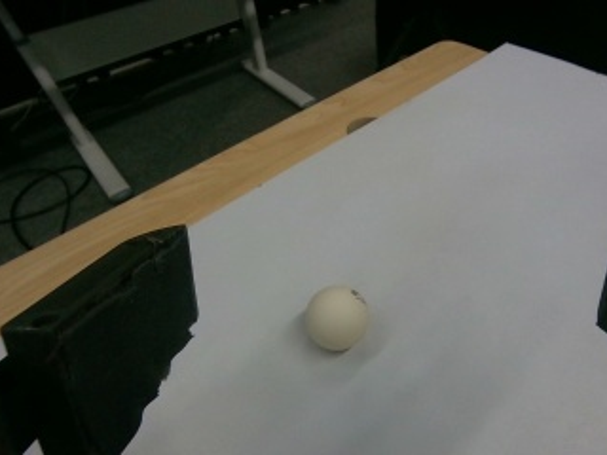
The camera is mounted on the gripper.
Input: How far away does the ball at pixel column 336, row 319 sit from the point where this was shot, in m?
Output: The ball at pixel column 336, row 319 sits about 0.241 m away.
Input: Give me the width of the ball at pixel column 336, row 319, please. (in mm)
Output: Roughly 39 mm.
